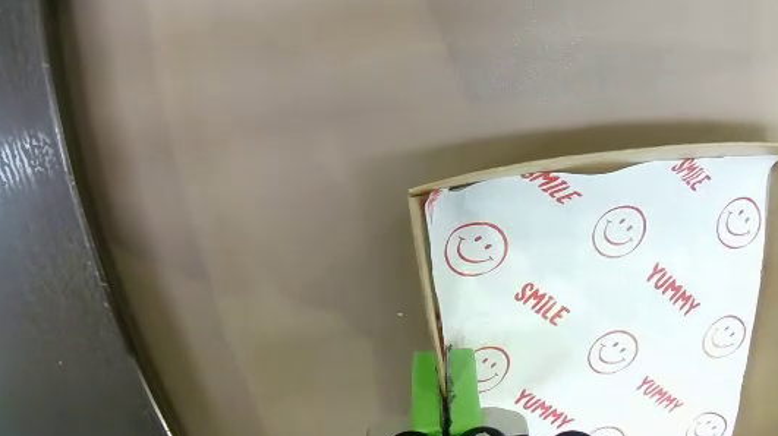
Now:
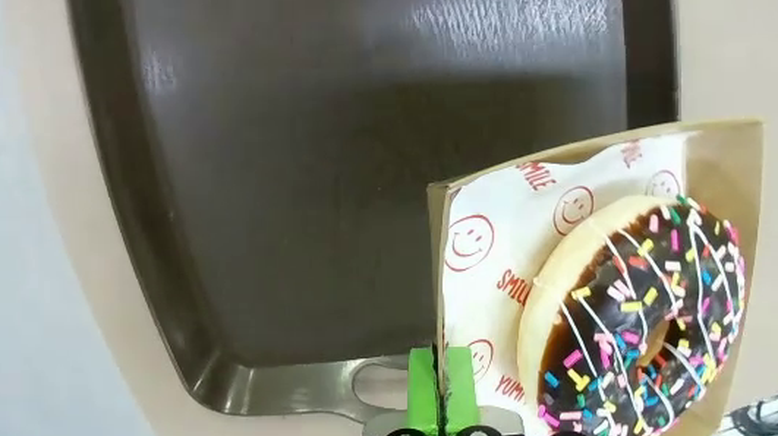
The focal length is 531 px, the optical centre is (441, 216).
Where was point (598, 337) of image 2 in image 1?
out of view
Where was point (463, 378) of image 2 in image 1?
moved
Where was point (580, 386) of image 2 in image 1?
out of view
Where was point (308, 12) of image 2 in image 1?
out of view
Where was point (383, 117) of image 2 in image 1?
out of view
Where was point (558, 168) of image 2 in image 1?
moved
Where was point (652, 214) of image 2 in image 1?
moved
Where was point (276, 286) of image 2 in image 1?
out of view
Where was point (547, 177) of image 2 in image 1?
moved
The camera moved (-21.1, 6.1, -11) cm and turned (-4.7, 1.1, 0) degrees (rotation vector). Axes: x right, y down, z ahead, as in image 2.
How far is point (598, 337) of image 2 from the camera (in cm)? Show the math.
In image 1: out of view, so can't triangulate
Depth ≈ 15.6 cm
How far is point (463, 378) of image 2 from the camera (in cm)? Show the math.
In image 1: it moved, so can't triangulate
Depth ≈ 12.6 cm
